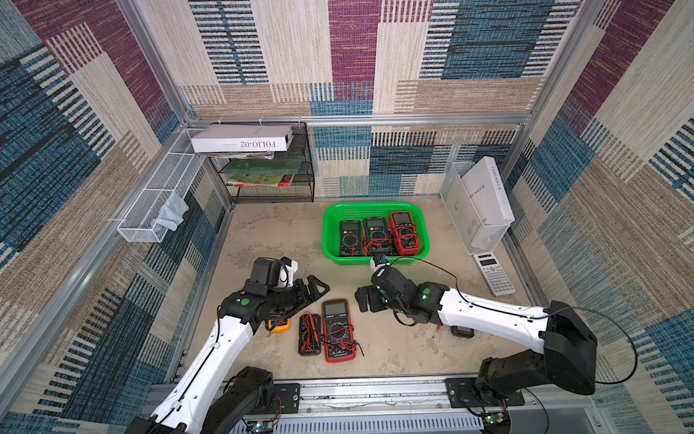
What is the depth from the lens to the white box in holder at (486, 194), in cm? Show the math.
Edge pixels: (470, 201), (502, 188)
Real size ≈ 11.7 cm
Size in pixels = √((502 - 470)² + (201 - 188)²) = 35 px
Focal length ≈ 270 px
Depth = focal length · real size / size in pixels = 270 · 11.7 / 35 = 90.3 cm
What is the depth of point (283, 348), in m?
0.838
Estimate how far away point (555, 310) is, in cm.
45.2
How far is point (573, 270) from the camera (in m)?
0.824
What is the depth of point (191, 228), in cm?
98.9
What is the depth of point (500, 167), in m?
1.140
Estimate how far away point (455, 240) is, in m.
1.087
